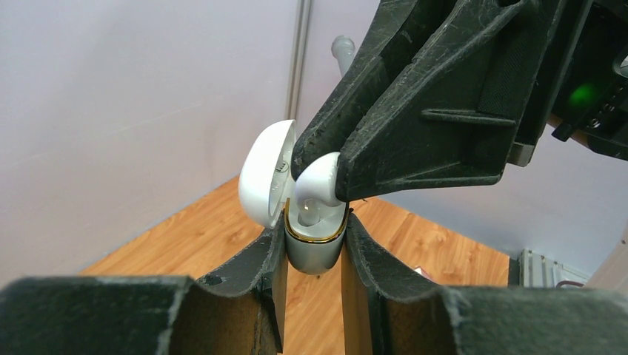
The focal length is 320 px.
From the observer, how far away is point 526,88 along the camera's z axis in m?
0.110

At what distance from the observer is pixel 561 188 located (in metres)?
0.709

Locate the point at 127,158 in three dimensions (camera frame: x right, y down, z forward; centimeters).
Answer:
(-34.1, -3.9, 56.1)

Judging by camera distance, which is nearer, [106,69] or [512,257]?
[106,69]

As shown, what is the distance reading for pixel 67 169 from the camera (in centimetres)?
48.0

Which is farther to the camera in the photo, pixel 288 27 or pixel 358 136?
pixel 288 27

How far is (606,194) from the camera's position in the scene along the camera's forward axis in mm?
673

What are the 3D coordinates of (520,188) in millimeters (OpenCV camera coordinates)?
(477, 18, 752)

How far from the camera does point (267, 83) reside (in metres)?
0.832

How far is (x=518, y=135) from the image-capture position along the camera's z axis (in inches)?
5.17

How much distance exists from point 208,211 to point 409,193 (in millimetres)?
539

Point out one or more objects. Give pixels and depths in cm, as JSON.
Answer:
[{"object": "open lid", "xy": [263, 177], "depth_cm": 10.2}, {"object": "white earbud", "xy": [317, 183], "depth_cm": 9.2}, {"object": "white charging case", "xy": [315, 257], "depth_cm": 11.1}]

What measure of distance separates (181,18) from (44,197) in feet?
1.170

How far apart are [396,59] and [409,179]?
0.043 meters

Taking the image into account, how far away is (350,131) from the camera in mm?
102

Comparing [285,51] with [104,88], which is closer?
[104,88]

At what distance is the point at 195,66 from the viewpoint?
61.3cm

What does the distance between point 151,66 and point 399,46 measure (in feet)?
1.778
